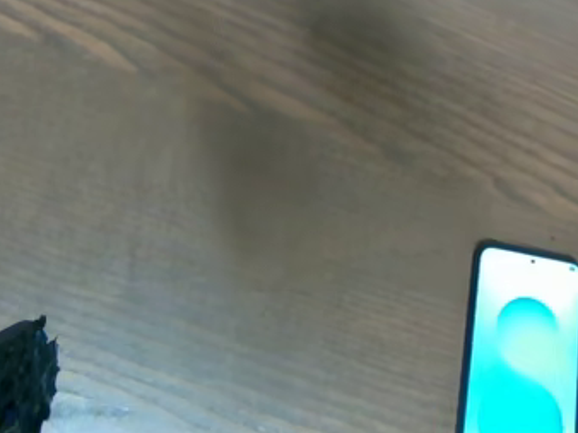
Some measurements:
- How much more forward travel do the fingers need to be level with the phone at (527, 295) in mm?
- 204 millimeters
- For alignment with the phone at (527, 295), would you move the gripper left or right?
- Right
